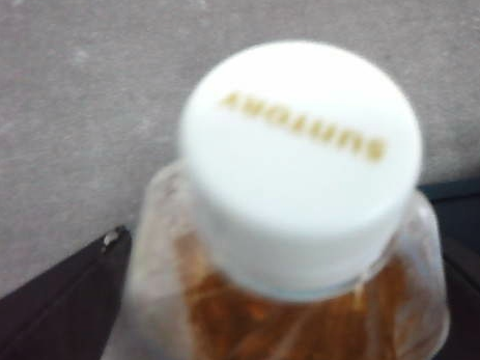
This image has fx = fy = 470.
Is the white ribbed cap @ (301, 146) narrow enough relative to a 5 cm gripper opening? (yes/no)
Yes.
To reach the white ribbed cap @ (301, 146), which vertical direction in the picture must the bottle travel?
Up.
